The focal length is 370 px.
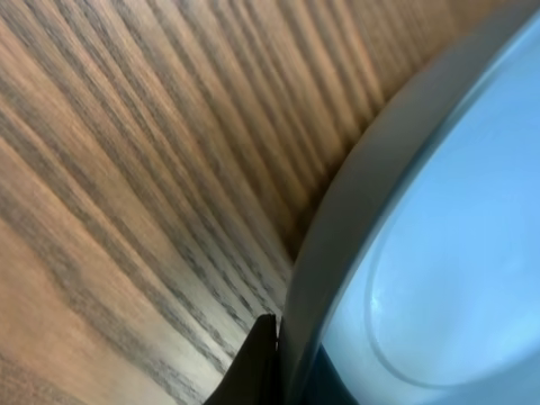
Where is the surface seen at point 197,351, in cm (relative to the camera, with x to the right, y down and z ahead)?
(-2.6, 5.4, 13.3)

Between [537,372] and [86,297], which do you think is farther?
[537,372]

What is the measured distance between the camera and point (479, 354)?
5.27 inches

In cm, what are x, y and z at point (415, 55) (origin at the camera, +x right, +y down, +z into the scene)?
(4.4, -4.4, 10.7)

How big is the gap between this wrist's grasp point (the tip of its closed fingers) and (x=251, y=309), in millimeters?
36

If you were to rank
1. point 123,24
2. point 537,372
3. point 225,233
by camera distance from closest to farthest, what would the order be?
point 123,24, point 225,233, point 537,372

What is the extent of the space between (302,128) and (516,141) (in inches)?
2.42

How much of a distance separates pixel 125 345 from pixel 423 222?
0.348 feet

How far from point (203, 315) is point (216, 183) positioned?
4.8 centimetres

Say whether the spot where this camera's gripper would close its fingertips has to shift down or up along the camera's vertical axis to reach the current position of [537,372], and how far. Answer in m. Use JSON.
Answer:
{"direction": "down", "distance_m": 0.037}

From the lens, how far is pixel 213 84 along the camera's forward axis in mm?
100

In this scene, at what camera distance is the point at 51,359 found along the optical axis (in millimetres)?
124

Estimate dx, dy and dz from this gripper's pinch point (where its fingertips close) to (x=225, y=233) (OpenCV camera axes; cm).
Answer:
(-1.8, -2.4, 2.2)

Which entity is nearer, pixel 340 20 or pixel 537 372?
pixel 340 20

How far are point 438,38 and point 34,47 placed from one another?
0.109m

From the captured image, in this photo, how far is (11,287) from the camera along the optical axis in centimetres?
11.3

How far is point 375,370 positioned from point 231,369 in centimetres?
7.1

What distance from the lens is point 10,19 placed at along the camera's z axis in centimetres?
8.8

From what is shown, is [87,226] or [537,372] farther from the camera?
[537,372]

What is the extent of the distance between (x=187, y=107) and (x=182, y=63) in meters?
0.011

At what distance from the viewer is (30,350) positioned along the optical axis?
0.398 feet

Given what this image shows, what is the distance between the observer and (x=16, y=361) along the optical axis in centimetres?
12.2

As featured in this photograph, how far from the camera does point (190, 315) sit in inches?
4.99

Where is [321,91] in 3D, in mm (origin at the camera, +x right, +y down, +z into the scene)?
(15, -32, 105)

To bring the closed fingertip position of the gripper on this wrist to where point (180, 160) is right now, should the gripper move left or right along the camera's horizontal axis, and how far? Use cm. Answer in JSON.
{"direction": "left", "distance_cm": 2.9}

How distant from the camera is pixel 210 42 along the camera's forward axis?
96mm

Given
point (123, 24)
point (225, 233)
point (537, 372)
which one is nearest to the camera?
point (123, 24)
